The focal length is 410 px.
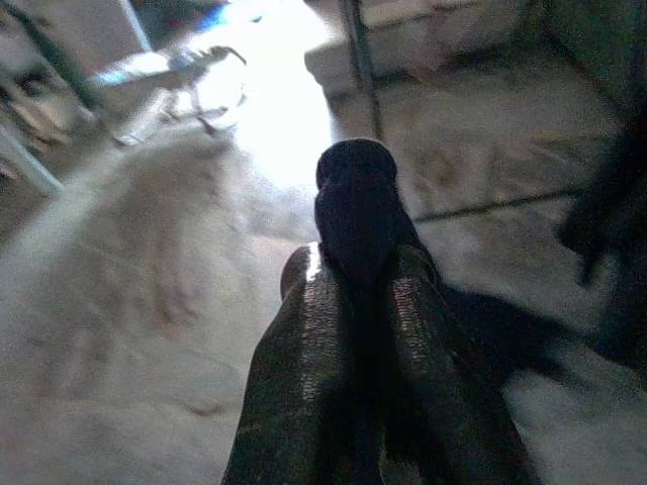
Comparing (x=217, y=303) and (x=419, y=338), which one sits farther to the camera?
(x=217, y=303)

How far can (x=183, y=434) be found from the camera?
840 mm

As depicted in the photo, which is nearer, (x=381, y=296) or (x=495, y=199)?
(x=381, y=296)

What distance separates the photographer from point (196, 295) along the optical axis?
106.2 centimetres

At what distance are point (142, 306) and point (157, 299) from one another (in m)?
0.043

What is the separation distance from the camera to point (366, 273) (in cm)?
7.7

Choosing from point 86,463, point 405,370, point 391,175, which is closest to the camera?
point 405,370

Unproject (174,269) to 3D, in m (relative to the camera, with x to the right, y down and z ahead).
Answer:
(-0.427, 0.075, 1.146)

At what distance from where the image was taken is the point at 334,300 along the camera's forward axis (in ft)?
0.226

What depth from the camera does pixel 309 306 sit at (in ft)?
0.219

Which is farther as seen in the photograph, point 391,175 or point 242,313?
point 242,313

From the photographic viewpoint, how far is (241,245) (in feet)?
3.767

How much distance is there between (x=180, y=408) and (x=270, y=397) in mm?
935

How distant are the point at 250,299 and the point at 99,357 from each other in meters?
0.396

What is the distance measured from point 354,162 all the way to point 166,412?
0.945 m

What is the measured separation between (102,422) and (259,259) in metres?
0.510

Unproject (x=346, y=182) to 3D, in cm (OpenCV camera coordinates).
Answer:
(0.4, -1.2, 7.9)

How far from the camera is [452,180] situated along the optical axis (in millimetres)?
1121

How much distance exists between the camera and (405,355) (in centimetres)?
6.1

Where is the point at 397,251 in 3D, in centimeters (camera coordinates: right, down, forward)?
(1.4, 0.2, 8.0)

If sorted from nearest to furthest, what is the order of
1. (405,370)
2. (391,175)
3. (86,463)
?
(405,370) < (391,175) < (86,463)

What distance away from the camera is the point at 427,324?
0.208ft
